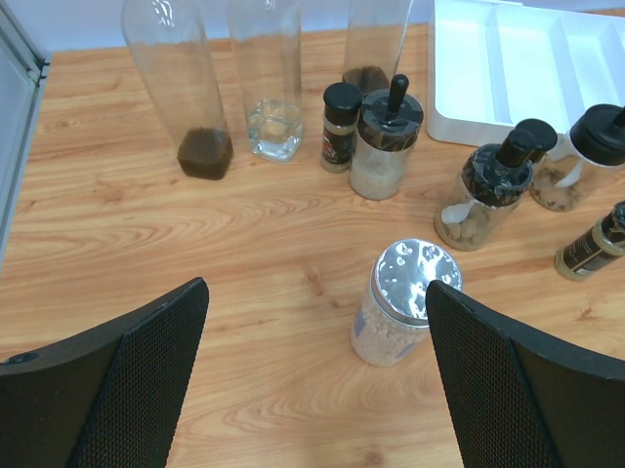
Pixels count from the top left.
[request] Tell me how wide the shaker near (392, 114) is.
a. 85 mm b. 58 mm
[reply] b
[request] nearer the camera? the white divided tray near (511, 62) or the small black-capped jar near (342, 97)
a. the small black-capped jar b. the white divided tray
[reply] a
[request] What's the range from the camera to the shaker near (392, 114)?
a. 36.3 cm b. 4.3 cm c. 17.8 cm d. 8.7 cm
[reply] a
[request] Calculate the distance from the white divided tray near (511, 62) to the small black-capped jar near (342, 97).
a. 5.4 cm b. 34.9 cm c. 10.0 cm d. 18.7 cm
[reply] b
